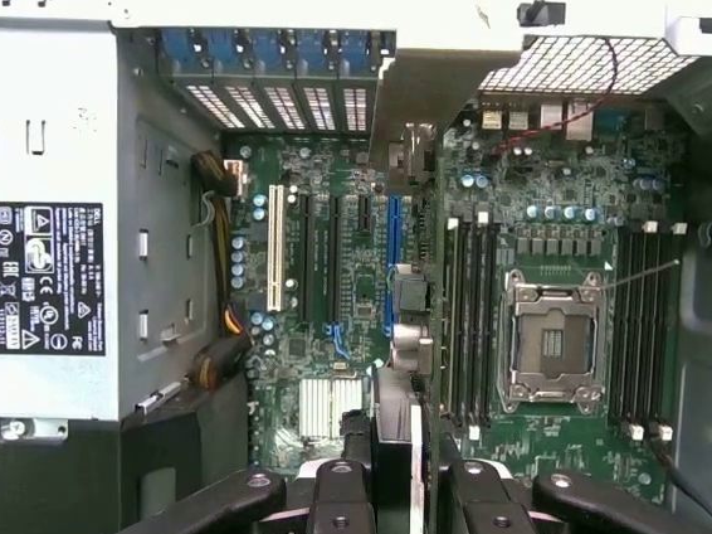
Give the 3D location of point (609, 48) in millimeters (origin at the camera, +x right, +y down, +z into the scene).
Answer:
(118, -101, 229)

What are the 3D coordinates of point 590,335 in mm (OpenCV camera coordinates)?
(166, 49, 344)

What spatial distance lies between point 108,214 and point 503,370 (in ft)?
0.873

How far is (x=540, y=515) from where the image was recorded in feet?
0.323

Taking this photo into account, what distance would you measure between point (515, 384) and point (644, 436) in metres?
0.096

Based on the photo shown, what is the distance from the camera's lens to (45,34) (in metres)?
0.208

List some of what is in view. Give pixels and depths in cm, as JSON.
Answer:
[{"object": "motherboard", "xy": [344, 232], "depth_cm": 34.8}, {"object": "gpu", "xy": [393, 450], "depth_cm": 12.0}]

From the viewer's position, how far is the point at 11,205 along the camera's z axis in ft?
0.682

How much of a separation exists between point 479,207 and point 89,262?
0.241m

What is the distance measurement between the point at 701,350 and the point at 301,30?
12.58 inches

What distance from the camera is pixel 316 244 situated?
34.8 cm

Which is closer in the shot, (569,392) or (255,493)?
(255,493)

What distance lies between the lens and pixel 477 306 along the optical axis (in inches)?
13.59

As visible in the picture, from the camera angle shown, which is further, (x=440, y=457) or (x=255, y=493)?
(x=440, y=457)

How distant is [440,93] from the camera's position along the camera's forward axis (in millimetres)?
107

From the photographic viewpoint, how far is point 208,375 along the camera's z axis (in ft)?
0.928

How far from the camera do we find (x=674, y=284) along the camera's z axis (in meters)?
0.342

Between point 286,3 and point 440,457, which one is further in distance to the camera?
point 286,3
